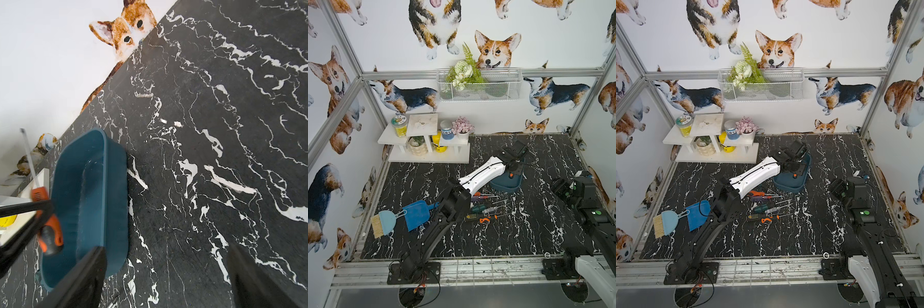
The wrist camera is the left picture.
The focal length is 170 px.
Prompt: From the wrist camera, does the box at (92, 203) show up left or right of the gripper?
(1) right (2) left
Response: (2)

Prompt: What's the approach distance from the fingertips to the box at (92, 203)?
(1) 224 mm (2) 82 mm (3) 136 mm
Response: (1)

